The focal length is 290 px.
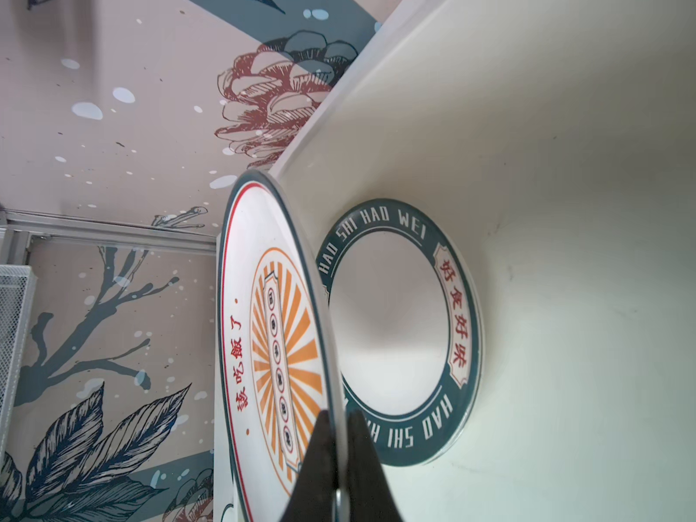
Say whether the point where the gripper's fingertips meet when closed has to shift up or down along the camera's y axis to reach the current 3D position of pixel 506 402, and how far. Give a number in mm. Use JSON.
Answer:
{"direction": "down", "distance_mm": 24}

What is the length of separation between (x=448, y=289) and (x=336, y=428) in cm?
11.4

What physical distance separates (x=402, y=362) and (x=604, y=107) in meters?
0.172

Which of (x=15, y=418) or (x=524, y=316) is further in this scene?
(x=15, y=418)

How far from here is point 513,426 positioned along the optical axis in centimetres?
16.3

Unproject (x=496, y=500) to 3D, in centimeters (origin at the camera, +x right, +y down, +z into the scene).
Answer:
(8.2, 12.5, 16.7)

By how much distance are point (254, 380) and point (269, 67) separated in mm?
317

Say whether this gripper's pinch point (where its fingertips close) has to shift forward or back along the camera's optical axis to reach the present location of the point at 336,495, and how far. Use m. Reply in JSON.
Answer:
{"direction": "back", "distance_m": 0.023}

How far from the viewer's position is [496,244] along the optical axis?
6.91 inches

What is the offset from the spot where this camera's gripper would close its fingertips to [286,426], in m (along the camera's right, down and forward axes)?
(-0.028, 0.030, 0.055)

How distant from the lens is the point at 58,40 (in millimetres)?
284

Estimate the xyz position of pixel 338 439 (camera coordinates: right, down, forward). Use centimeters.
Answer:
(-0.3, 4.6, 8.2)

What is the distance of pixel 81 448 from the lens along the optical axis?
0.547 meters

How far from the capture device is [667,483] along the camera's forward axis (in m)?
0.119

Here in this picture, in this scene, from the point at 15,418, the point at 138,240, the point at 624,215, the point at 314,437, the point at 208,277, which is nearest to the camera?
the point at 314,437

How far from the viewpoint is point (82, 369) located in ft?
1.877

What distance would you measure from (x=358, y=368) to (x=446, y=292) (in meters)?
0.105

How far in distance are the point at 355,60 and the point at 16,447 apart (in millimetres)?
796

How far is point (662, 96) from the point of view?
127 millimetres

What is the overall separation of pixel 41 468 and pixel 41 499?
1.80 inches

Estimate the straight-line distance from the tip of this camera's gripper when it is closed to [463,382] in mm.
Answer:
97

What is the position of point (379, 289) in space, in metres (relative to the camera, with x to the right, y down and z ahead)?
(0.024, 0.021, 0.231)

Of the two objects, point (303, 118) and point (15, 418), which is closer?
point (303, 118)

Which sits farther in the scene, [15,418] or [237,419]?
[15,418]

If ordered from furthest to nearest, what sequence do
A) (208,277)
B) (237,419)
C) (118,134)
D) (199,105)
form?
1. (208,277)
2. (118,134)
3. (199,105)
4. (237,419)

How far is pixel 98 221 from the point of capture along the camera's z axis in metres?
0.617

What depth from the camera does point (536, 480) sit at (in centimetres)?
15.3
